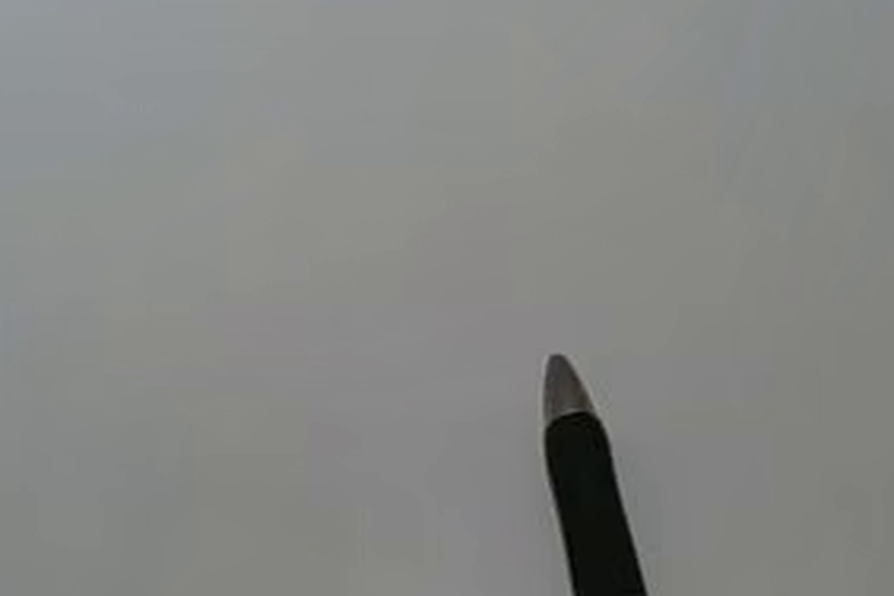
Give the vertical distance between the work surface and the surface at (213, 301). Approximately 0.0 cm
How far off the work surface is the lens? Approximately 18.6 cm
